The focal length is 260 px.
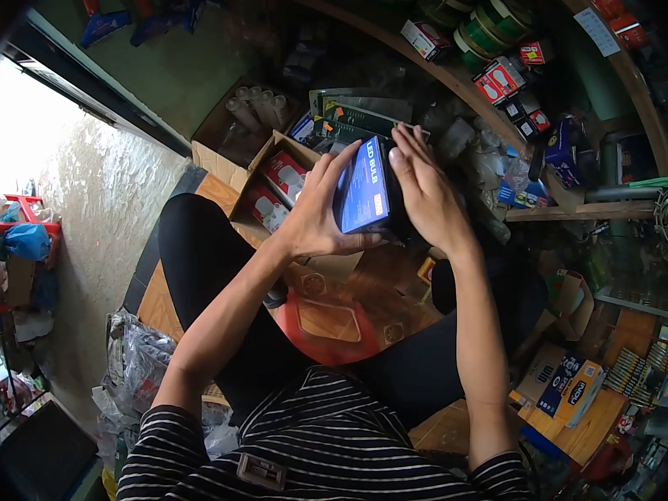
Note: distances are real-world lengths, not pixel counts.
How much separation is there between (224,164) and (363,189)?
0.576 meters

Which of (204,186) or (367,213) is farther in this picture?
(204,186)

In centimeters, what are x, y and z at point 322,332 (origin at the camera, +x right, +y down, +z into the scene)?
(-4.6, 31.8, 96.4)

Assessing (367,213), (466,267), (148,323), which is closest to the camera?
(466,267)

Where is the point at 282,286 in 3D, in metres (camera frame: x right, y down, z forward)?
(-0.154, 0.108, 0.761)

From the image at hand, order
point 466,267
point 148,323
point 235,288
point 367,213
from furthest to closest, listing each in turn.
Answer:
point 148,323 → point 235,288 → point 367,213 → point 466,267

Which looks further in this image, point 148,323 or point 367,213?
point 148,323

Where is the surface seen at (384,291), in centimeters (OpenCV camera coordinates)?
(19.8, 16.0, 99.0)

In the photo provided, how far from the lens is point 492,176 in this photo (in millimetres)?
744

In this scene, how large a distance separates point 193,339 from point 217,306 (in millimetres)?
58

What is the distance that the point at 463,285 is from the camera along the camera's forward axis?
0.261 meters

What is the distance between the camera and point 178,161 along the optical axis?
90.8 centimetres

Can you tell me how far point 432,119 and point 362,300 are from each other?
0.711 metres

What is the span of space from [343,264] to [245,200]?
1.050 ft

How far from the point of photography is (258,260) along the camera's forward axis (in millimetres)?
327

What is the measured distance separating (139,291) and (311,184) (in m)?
1.001

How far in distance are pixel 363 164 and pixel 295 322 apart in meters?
0.462

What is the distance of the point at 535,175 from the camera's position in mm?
428

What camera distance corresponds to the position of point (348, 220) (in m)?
0.309

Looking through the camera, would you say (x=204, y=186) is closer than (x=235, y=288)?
No

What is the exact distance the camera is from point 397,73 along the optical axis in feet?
1.777

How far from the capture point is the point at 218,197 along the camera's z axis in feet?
2.918

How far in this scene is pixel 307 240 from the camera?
1.055 feet
